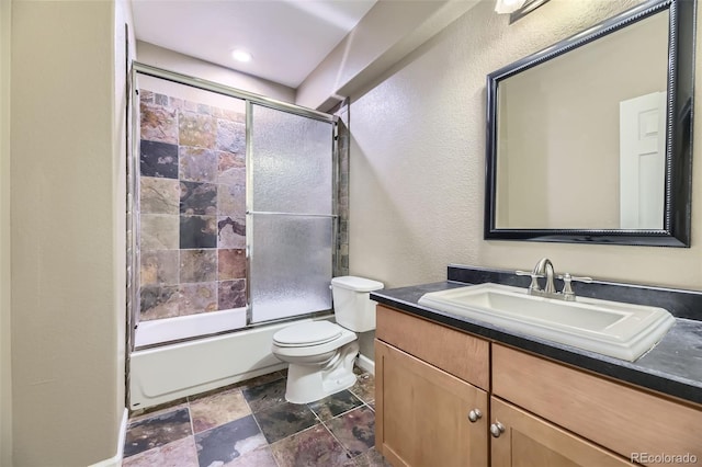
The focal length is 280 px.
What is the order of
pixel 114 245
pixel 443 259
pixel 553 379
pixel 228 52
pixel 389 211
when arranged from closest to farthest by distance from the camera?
pixel 553 379, pixel 114 245, pixel 443 259, pixel 389 211, pixel 228 52

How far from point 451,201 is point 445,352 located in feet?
2.93

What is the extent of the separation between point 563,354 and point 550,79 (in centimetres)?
116

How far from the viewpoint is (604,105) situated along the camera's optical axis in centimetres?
108

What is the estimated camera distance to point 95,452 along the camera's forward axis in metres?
1.22

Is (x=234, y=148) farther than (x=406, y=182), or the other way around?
(x=234, y=148)

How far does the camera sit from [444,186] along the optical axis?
165 centimetres

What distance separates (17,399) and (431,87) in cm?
244

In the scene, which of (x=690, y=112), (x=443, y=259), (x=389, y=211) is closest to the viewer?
(x=690, y=112)

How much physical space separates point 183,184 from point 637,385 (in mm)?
2968

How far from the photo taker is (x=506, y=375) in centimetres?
83

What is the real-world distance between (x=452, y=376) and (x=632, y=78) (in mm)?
1240

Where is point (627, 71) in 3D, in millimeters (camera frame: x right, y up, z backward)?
(1002, 586, -1026)

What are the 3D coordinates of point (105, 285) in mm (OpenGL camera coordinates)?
(-1061, -226, -1228)

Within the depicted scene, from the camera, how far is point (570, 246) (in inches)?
46.1

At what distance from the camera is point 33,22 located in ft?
3.64

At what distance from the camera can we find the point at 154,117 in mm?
2422

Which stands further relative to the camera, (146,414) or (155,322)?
(155,322)

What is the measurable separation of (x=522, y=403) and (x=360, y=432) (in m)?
1.03

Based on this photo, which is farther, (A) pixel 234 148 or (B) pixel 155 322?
(A) pixel 234 148

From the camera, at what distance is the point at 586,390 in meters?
0.66

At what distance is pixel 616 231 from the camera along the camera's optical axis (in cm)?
104

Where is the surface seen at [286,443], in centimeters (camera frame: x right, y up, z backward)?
(-33, -107, -145)
